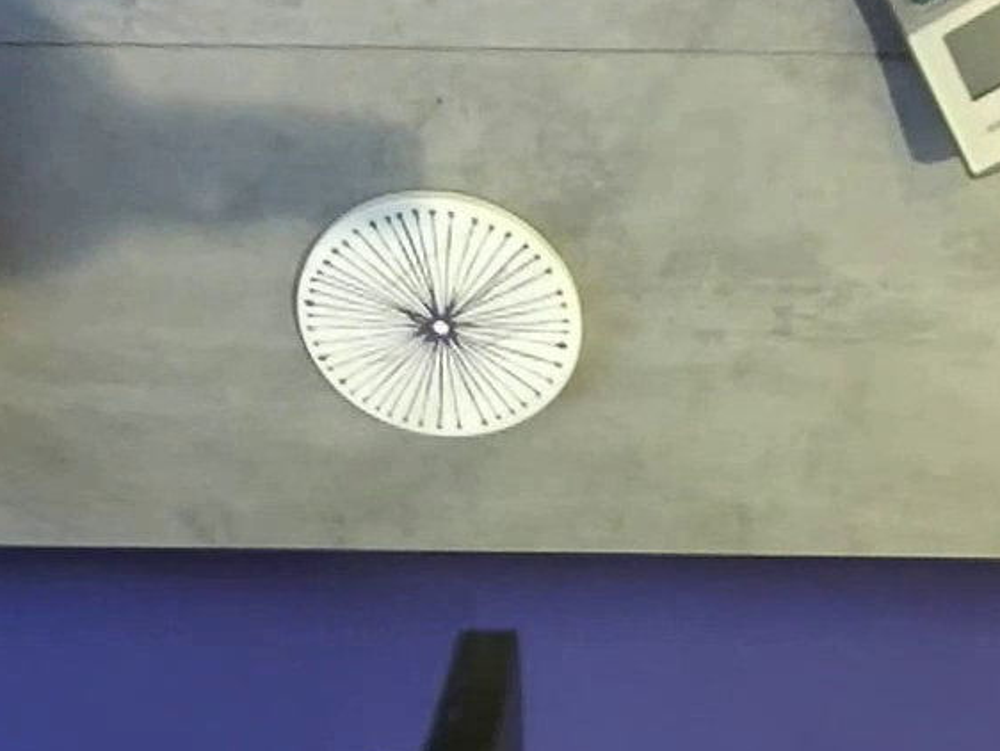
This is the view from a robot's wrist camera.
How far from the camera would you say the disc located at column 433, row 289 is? 469 millimeters
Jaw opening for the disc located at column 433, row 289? 104 millimeters
